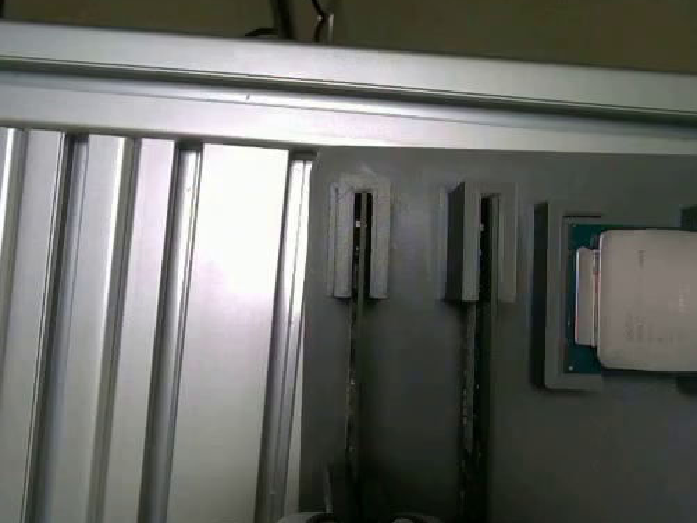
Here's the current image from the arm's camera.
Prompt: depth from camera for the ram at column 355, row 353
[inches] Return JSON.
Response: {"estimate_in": 6.7}

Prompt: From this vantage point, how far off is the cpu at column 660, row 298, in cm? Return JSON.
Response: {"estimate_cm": 16.8}

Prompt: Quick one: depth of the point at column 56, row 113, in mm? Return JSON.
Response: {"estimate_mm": 185}

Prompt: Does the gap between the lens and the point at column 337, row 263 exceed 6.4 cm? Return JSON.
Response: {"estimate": true}

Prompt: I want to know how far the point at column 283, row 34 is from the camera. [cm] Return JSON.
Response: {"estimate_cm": 48.2}

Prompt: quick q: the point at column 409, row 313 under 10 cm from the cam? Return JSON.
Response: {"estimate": false}

